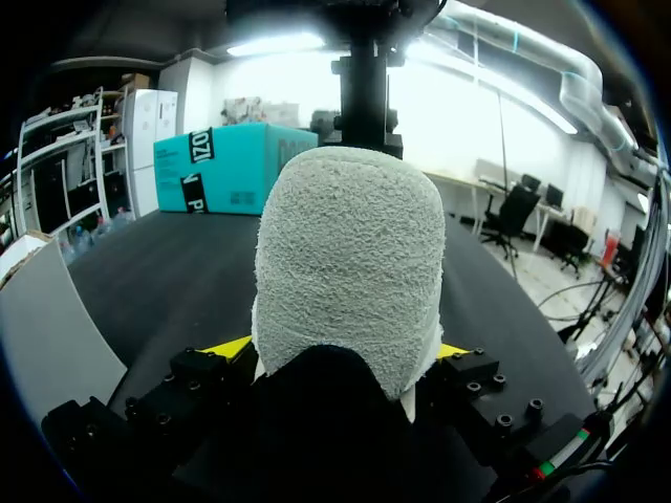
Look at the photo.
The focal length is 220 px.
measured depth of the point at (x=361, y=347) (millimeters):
65
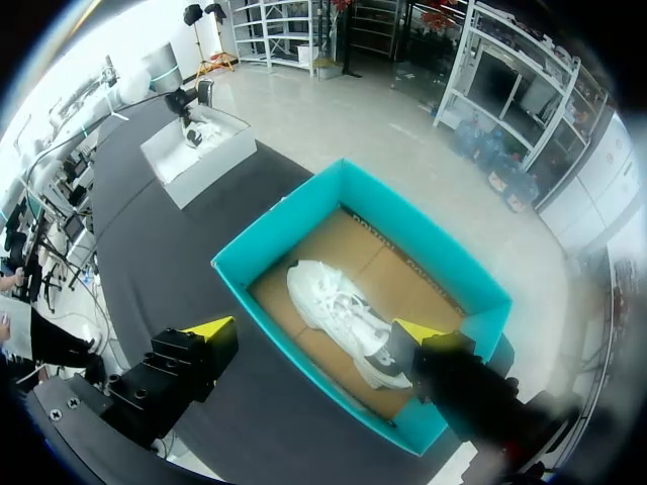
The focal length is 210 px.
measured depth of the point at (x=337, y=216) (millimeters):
478
